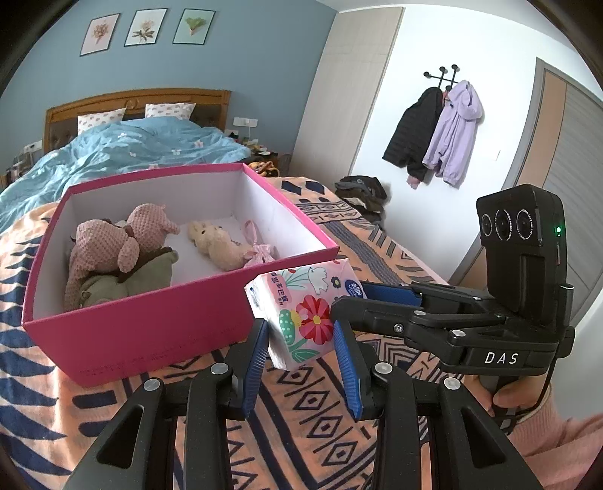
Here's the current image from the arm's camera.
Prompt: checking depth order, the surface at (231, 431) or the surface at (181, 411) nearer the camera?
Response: The surface at (181, 411)

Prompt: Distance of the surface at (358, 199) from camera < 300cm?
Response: Yep

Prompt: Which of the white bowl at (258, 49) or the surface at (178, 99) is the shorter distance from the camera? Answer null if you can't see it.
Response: null

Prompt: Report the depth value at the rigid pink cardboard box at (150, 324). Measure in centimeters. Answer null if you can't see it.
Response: Around 13.8cm

